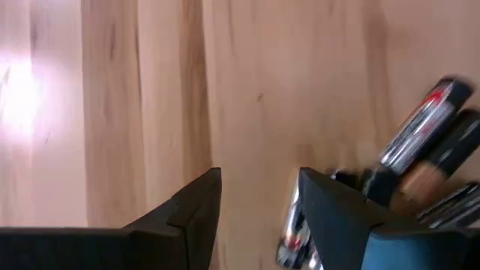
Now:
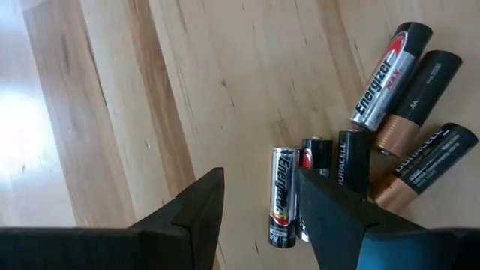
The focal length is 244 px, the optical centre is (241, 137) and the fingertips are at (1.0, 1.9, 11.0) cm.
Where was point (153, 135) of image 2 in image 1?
[180, 135]
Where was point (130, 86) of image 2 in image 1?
[168, 85]
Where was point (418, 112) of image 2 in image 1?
[450, 163]
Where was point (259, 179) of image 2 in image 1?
[276, 198]
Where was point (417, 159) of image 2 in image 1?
[439, 209]
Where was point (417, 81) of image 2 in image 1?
[451, 134]
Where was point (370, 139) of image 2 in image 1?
[394, 181]
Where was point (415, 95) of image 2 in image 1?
[449, 146]
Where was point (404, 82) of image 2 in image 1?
[438, 133]
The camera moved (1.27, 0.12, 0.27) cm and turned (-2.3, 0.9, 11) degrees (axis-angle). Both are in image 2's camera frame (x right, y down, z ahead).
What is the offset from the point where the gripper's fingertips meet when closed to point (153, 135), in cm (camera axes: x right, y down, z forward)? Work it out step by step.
In image 1: (180, 135)
Lens distortion: small
Without the rotation = (180, 135) rotated by (2.3, -0.9, -11) degrees = (176, 137)
Parallax in x = 176 − 153 = 23 px
Pixels from centre = 176 − 241 = -65 px
Depth = (focal length × move right − pixels from centre × move ahead) / parallax = (244 × 1.27 − (-65) × 0.27) / 23 = (309.88 − (-17.55)) / 23 = 327.43 / 23 = 14.2 cm
Right of the camera = (x − centre x) × depth / focal length = (153 − 241) × 14.2 / 244 = -5.1 cm
Down from the camera = (y − centre y) × depth / focal length = (135 − 137) × 14.2 / 244 = -0.1 cm
Offset = (right, down, depth) − fingertips = (-5.1, -0.1, 14.2) − (1.0, 1.9, 11.0) = (-6.1, -2.0, 3.2) cm
If I closed now, would that point be between the fingertips? no
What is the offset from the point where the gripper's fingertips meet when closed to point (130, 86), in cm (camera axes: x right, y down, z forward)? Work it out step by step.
In image 1: (168, 85)
Lens distortion: small
Without the rotation = (168, 85) rotated by (2.3, -0.9, -11) degrees = (154, 90)
Parallax in x = 154 − 130 = 24 px
Pixels from centre = 154 − 241 = -87 px
Depth = (focal length × move right − pixels from centre × move ahead) / parallax = (244 × 1.27 − (-87) × 0.27) / 24 = (309.88 − (-23.49)) / 24 = 333.37 / 24 = 13.9 cm
Right of the camera = (x − centre x) × depth / focal length = (130 − 241) × 13.9 / 244 = -6.3 cm
Down from the camera = (y − centre y) × depth / focal length = (86 − 137) × 13.9 / 244 = -2.9 cm
Offset = (right, down, depth) − fingertips = (-6.3, -2.9, 13.9) − (1.0, 1.9, 11.0) = (-7.3, -4.8, 2.9) cm
If I closed now, would that point be between the fingertips? no
